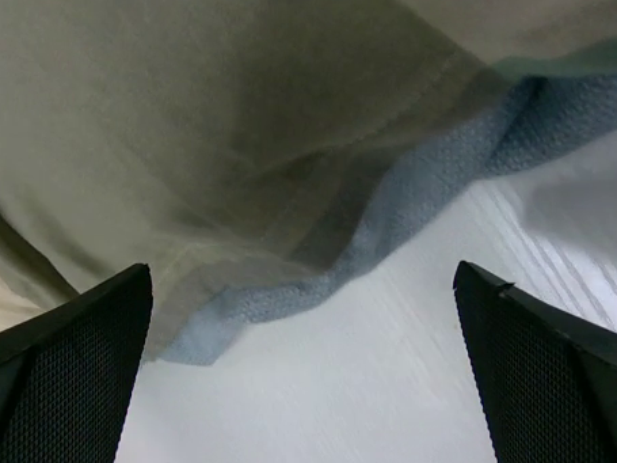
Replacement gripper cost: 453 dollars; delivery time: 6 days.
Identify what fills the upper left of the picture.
It is a piece of olive-brown fabric.
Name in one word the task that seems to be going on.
Folding
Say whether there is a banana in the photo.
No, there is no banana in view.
How far would I have to move to get from point <362, 308> to the blue-grey hem near <419, 204> in a straight line? No need to be exact. Answer in a sentence.
Measured point to point, point <362, 308> and the blue-grey hem near <419, 204> are 78 millimetres apart.
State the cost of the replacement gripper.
453 dollars
how far is it point <547, 372> to point <225, 437>
No need to be exact. Answer in a sentence.
The segment joining point <547, 372> and point <225, 437> has a length of 279 millimetres.
Point <208, 75> or the blue-grey hem near <419, 204>: which one is nearer the camera? Answer in a sentence.
Of point <208, 75> and the blue-grey hem near <419, 204>, nearest the camera position is point <208, 75>.
